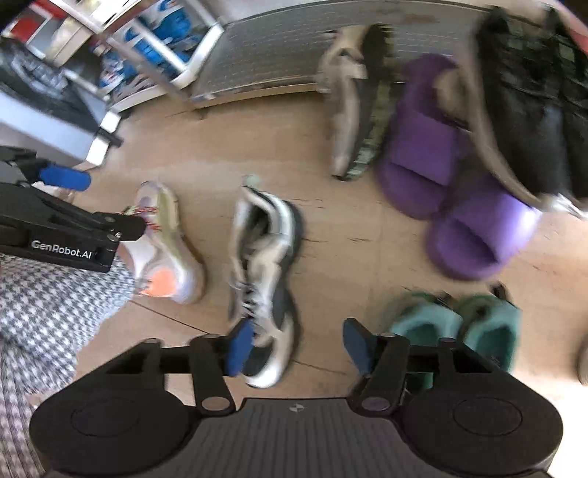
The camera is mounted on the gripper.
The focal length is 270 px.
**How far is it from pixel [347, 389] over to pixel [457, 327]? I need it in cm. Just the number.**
16.8

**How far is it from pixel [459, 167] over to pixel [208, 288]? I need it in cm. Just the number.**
39.8

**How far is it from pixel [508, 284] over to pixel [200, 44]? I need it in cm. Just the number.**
74.4

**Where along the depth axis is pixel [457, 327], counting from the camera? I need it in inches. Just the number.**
8.9

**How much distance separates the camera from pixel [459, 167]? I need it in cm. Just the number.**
26.9

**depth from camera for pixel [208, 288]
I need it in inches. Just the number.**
16.5

